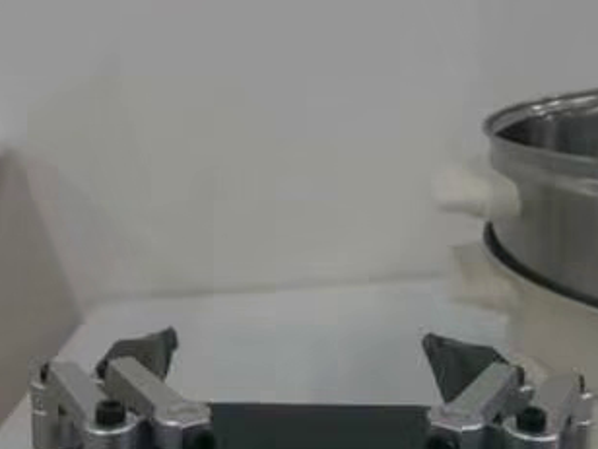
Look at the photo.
<question>How far into the scene is the spot at pixel (558, 364), counting from the camera in inches? Roughly is fine.</question>
<answer>about 14in</answer>
<question>How far into the scene is the spot at pixel (443, 138), counting from the camera in inches? Roughly is fine.</question>
<answer>about 27in</answer>
<question>How far into the scene is the spot at pixel (298, 4), counting from the camera in inches? Roughly is fine.</question>
<answer>about 25in</answer>
<question>How far into the scene is the spot at pixel (0, 222), counting from the camera in inches? Roughly is fine.</question>
<answer>about 28in</answer>
<question>How far into the scene is the spot at pixel (410, 201), counting from the camera in inches? Roughly is fine.</question>
<answer>about 28in</answer>
